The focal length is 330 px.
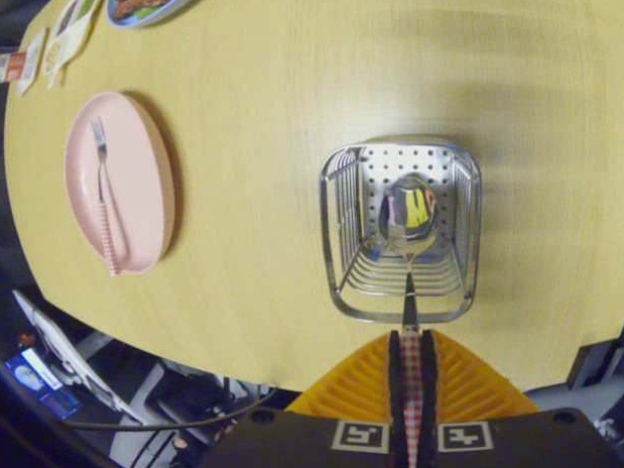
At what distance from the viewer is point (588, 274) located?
207 millimetres

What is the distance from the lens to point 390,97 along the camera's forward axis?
8.43 inches

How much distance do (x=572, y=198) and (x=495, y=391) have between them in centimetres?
20.5

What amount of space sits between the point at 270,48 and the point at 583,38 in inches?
10.39

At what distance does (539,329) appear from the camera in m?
0.238

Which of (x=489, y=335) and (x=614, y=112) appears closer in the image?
(x=614, y=112)

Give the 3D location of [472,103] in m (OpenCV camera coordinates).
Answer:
(0.111, -0.109, 0.196)

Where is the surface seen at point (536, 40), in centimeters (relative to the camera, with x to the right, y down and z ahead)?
(15.8, -17.1, 15.9)

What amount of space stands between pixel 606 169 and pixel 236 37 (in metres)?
0.349

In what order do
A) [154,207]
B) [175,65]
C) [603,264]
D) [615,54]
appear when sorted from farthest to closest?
[154,207] → [175,65] → [603,264] → [615,54]

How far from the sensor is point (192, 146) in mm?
281

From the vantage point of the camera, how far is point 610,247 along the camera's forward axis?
0.631 ft

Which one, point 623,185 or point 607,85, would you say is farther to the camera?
point 623,185

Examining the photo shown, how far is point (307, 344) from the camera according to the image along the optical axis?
31.4 centimetres

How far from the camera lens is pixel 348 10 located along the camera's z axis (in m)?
0.199

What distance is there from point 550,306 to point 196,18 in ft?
1.535

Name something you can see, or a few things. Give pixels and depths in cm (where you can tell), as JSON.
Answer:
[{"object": "fork", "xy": [102, 206]}, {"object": "pink plate", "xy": [141, 168]}, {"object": "wire cutlery holder", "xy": [347, 204]}, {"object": "spoon", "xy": [408, 219]}, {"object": "wooden table", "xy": [335, 57], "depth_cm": 21.7}]

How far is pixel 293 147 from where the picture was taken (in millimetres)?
250
